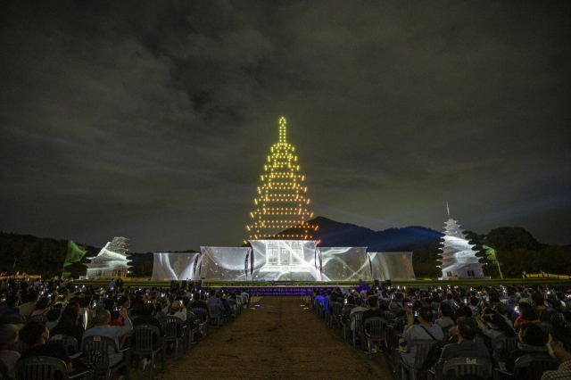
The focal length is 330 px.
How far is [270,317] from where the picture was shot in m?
13.7

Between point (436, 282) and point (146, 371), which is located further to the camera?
point (436, 282)

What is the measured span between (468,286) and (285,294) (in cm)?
1509

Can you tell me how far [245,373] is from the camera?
6.00 meters

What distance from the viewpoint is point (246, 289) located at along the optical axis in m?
21.2

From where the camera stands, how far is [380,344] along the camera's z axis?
306 inches

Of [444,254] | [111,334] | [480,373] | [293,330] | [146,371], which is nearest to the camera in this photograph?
[480,373]

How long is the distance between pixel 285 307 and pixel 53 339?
46.7ft

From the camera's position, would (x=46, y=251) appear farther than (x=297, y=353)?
Yes

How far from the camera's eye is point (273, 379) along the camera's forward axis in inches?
224

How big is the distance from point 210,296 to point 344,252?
21.1 metres

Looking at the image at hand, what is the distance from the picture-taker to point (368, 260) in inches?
1227

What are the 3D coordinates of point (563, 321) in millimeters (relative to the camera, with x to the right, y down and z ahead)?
(5760, 2728, 6844)

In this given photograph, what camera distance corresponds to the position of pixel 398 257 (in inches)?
1248

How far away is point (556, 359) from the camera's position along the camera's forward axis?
340cm

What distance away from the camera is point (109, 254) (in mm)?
38188

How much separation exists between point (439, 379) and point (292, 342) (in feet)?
16.5

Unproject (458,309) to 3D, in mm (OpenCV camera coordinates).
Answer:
(3441, 2392, 6582)

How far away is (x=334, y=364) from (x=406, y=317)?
1.73 metres

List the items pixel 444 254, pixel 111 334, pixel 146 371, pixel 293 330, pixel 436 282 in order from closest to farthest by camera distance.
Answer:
pixel 111 334, pixel 146 371, pixel 293 330, pixel 436 282, pixel 444 254

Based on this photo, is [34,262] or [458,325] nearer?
[458,325]

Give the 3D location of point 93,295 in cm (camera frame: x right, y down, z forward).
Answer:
(-602, 331, 1034)

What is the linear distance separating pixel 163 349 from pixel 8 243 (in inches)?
3435
